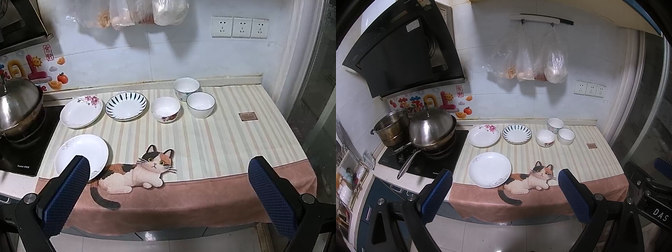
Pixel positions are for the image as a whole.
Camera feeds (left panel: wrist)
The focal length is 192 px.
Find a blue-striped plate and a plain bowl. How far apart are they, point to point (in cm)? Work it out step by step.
Blue-striped plate: at (126, 105), depth ≈ 82.7 cm
Plain bowl: at (200, 104), depth ≈ 76.6 cm
Gap in the image plane ≈ 31.7 cm
Depth gap = 82.7 - 76.6 = 6.1 cm
Straight-line distance = √(gap in the image plane² + depth gap²) = √(31.7² + 6.1²) = 32.3 cm
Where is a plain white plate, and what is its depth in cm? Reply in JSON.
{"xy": [87, 146], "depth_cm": 65.3}
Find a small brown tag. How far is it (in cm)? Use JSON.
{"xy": [248, 116], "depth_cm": 74.0}
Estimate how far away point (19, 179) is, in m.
0.504
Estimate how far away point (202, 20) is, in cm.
70.6
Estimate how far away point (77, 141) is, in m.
0.666
